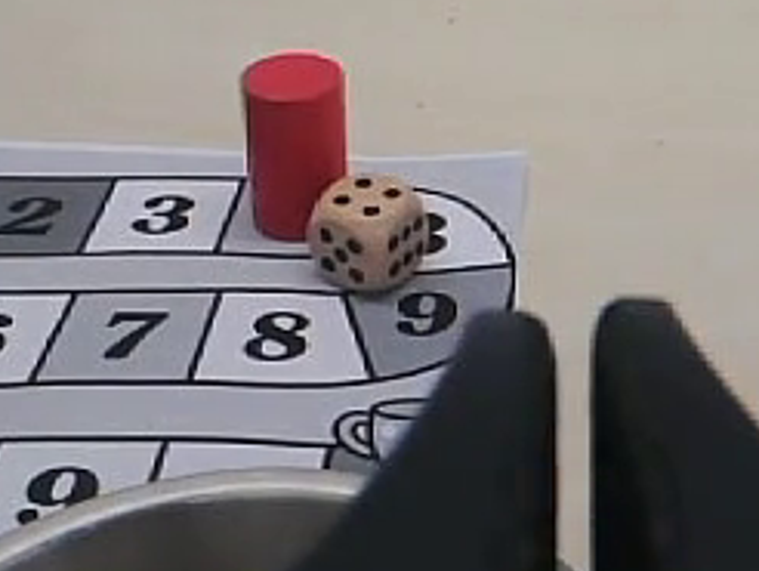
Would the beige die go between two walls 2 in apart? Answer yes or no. yes
